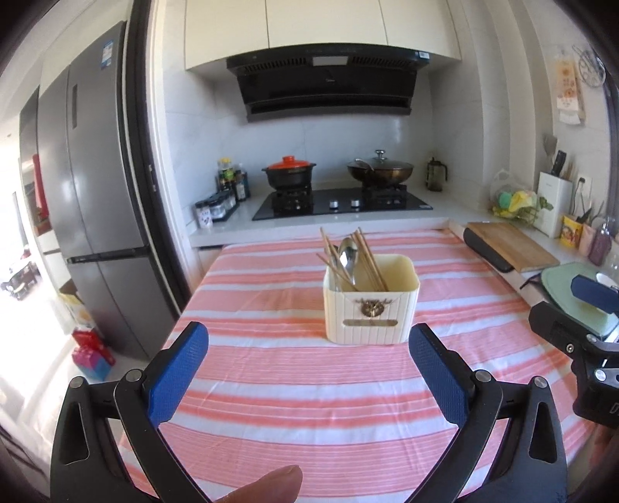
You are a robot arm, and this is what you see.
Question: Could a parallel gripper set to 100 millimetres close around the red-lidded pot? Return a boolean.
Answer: False

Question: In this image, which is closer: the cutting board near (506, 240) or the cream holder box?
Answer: The cream holder box.

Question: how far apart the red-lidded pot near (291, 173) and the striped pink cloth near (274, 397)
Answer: About 878 millimetres.

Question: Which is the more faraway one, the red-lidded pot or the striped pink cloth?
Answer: The red-lidded pot.

